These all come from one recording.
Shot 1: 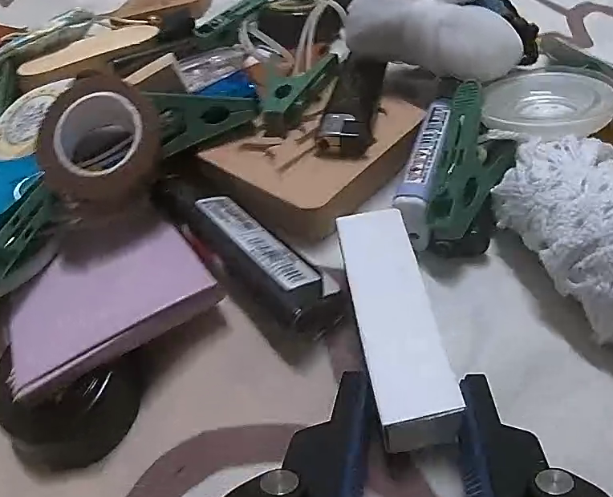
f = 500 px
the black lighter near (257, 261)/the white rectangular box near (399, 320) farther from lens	black lighter
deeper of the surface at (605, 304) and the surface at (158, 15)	surface at (158, 15)
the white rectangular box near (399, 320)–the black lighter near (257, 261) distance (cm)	4.5
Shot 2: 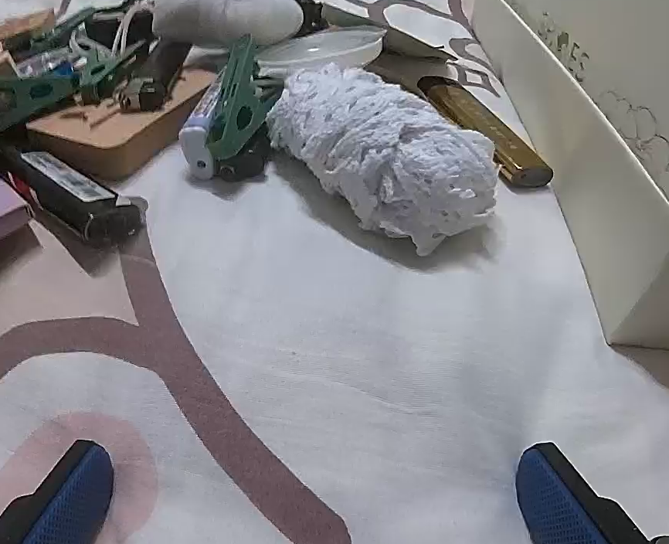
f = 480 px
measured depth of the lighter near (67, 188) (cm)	13.6
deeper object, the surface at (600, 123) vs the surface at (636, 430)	surface at (600, 123)
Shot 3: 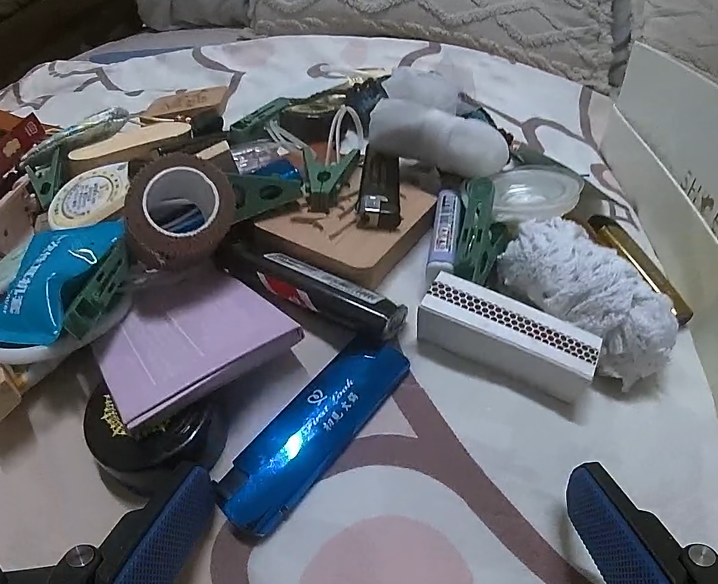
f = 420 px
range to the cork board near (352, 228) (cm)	18.3
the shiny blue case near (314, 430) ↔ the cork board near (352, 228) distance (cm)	9.6
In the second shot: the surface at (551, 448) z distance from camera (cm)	9.3
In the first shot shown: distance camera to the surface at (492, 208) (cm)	14.7
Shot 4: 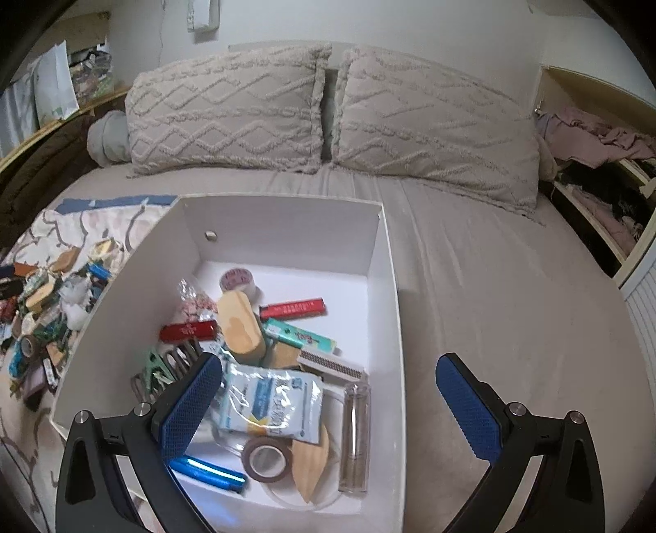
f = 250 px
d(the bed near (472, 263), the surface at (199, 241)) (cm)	45.8
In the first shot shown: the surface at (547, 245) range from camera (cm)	12.4
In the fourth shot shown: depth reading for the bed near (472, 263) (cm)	41.1
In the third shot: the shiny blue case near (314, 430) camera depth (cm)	11.6
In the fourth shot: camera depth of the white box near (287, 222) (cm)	30.0
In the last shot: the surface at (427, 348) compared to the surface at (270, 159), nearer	surface at (427, 348)
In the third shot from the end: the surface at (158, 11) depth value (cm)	19.1
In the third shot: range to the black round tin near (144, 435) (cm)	10.5
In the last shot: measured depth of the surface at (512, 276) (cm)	39.5
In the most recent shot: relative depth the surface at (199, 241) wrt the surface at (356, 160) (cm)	-26.9
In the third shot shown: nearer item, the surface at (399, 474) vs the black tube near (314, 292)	surface at (399, 474)
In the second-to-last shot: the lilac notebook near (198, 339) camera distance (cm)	12.9
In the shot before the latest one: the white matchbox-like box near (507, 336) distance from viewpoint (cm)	13.0
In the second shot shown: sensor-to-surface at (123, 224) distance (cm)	14.0
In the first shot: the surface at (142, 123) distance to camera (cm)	15.2
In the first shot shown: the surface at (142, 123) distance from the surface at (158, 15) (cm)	21.7
